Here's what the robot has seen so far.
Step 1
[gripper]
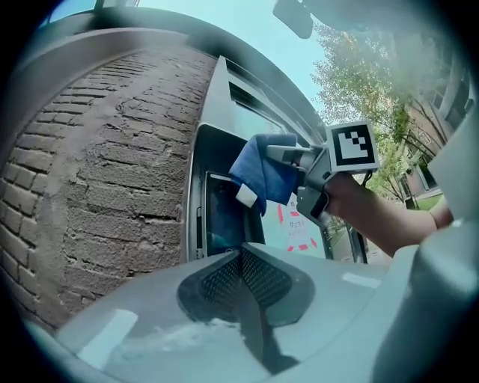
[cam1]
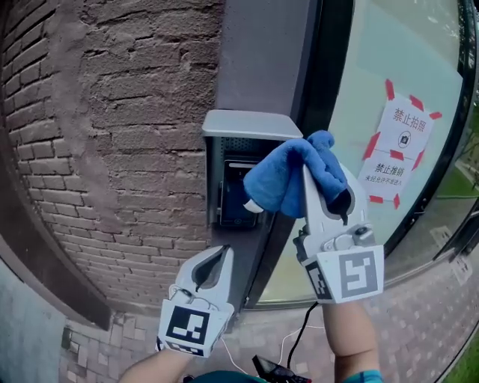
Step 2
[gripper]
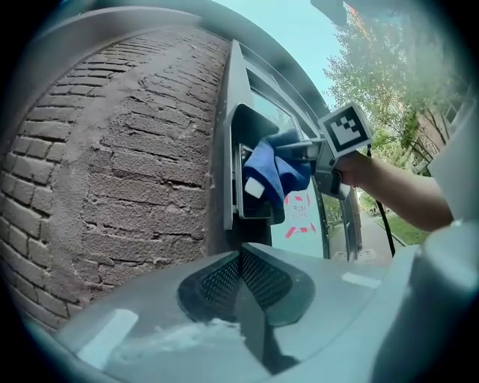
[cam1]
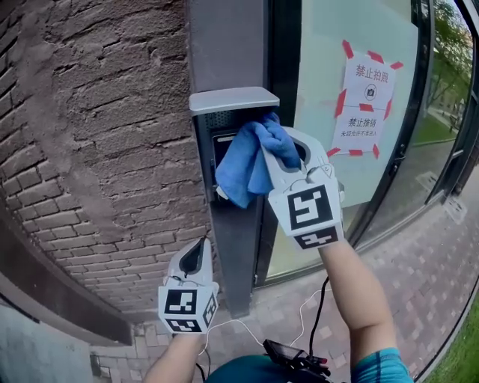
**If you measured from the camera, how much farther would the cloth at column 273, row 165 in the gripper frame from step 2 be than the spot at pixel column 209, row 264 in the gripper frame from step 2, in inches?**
5.5 in

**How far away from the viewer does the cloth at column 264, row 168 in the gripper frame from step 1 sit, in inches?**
8.2 in

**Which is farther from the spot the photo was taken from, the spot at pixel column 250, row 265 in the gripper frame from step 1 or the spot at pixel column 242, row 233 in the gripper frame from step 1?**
The spot at pixel column 242, row 233 in the gripper frame from step 1

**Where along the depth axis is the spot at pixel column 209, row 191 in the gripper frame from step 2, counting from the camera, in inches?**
10.8 in

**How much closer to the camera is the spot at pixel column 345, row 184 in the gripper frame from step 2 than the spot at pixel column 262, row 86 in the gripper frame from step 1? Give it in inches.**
73.0 in

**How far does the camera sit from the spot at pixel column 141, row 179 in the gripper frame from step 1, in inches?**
9.6 in

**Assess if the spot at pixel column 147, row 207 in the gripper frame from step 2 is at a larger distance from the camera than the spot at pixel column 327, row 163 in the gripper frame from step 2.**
Yes

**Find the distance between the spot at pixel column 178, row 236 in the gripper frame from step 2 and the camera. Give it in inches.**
9.4 in

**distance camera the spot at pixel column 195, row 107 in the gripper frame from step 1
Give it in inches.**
19.2 in

